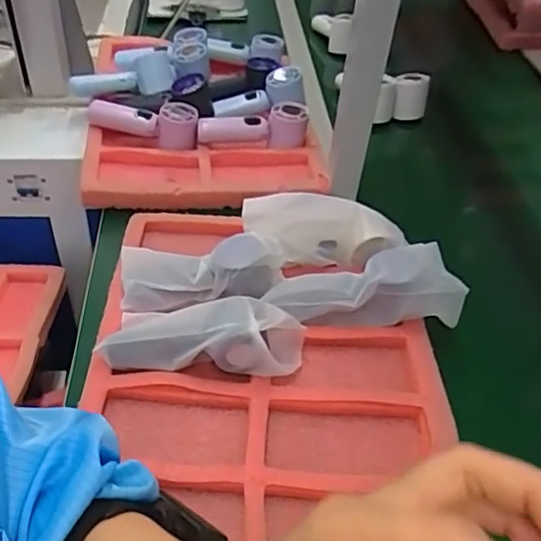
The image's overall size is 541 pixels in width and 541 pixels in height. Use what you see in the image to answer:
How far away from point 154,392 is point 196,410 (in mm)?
44

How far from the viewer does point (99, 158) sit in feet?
2.61

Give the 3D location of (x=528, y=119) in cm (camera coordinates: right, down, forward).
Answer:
(47.8, -27.1, 123.9)

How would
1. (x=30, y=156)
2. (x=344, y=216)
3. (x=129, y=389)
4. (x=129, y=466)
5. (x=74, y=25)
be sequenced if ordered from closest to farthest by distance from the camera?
1. (x=129, y=466)
2. (x=129, y=389)
3. (x=344, y=216)
4. (x=30, y=156)
5. (x=74, y=25)

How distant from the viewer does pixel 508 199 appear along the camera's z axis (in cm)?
134.8

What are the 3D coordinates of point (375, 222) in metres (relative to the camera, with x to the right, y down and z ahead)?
(0.112, -0.048, 0.678)

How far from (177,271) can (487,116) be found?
3.094 feet

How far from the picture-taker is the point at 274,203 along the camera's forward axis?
0.66 meters

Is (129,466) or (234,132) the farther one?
(234,132)

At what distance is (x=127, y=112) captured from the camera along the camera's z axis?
846 millimetres

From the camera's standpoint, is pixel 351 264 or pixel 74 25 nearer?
pixel 351 264

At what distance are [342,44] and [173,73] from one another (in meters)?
0.37

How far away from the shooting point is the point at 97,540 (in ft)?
0.91

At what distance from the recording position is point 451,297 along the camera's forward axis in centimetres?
58.5

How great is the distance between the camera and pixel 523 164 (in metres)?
1.29

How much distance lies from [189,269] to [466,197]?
3.274 ft

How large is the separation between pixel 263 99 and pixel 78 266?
0.39 m

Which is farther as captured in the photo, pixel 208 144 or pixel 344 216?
pixel 208 144

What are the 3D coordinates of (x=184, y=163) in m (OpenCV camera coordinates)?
(-0.128, -0.145, 0.831)

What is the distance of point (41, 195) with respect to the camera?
85.4 cm

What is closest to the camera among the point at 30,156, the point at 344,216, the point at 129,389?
the point at 129,389

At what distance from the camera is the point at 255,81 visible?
36.90 inches

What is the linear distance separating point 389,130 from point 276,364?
573 millimetres
